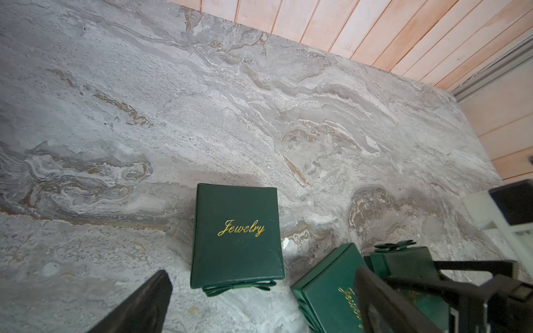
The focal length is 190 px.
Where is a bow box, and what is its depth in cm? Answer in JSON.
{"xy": [237, 258], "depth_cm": 16.5}
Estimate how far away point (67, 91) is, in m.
0.207
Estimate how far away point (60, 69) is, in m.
0.213
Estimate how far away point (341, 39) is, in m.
0.402
